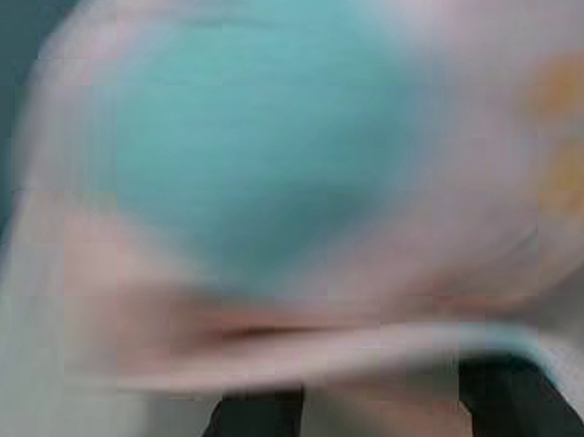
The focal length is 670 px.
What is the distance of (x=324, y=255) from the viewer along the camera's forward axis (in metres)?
0.081

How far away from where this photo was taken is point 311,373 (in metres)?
0.086

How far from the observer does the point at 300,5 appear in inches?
2.95

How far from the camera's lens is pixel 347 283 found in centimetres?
8.4

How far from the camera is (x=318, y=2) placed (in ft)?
0.246

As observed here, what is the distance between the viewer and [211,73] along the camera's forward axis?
75mm

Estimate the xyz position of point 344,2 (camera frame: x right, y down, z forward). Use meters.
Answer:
(0.006, -0.024, 0.075)

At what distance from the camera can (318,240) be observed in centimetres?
8.0

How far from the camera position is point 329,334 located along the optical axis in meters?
0.086

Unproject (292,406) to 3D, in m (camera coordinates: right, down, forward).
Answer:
(0.000, 0.023, 0.082)

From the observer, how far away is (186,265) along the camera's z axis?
0.080 meters

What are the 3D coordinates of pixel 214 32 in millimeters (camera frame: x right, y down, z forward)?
(-8, -20, 76)
